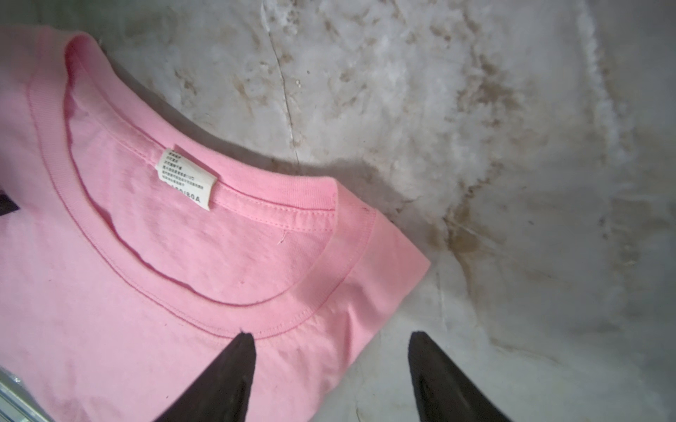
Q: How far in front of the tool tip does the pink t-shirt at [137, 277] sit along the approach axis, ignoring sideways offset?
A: About 4.6 centimeters, forward only.
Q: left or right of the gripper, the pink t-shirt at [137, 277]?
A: Easy: left.
